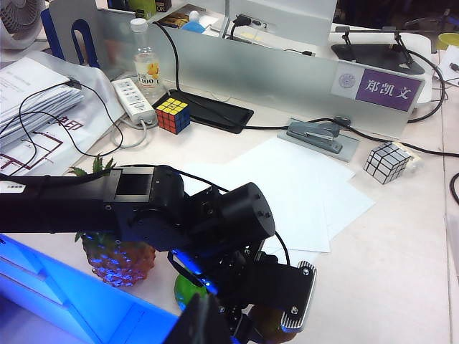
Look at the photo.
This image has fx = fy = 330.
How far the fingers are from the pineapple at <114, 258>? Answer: The straight-line distance between the gripper tips and the pineapple at <114, 258> is 413 millimeters.
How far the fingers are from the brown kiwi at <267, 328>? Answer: The straight-line distance between the gripper tips and the brown kiwi at <267, 328> is 360 millimeters.
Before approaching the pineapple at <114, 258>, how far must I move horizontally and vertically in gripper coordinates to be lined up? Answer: The in-plane displacement from the gripper axis to the pineapple at <114, 258> amounts to 166 millimeters to the left and 268 millimeters down.
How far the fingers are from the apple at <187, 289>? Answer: The straight-line distance between the gripper tips and the apple at <187, 289> is 400 millimeters.
